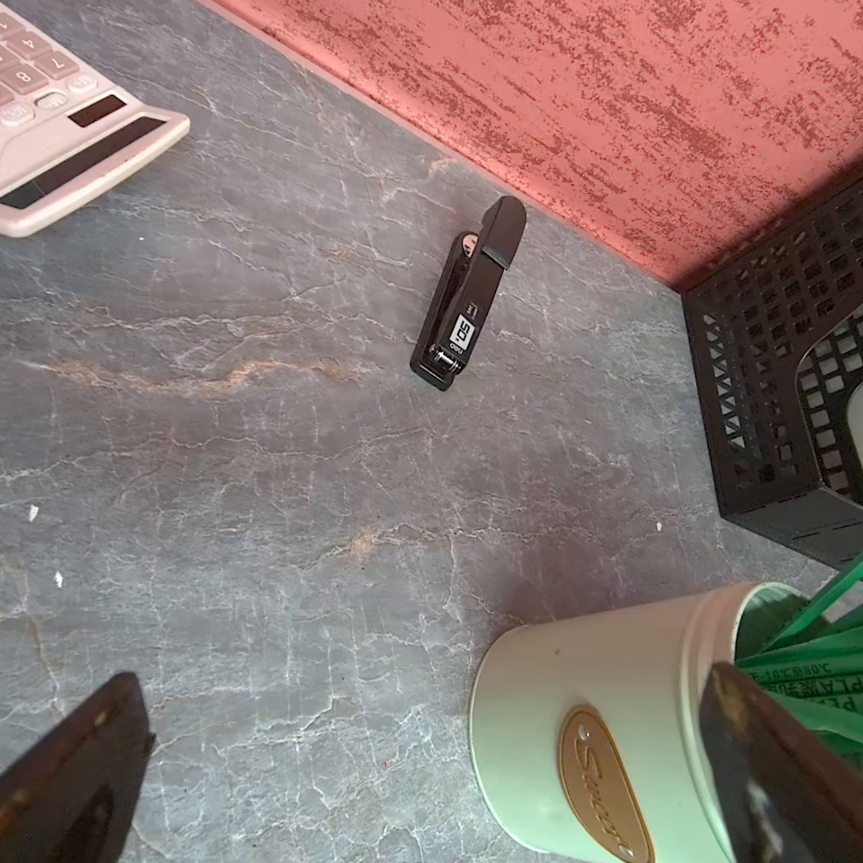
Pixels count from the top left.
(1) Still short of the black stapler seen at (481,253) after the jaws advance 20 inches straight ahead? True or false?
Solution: false
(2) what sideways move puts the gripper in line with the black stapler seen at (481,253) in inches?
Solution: right by 1.7 inches
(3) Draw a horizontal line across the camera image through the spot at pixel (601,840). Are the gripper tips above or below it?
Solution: above
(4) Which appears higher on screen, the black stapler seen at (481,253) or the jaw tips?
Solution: the black stapler seen at (481,253)
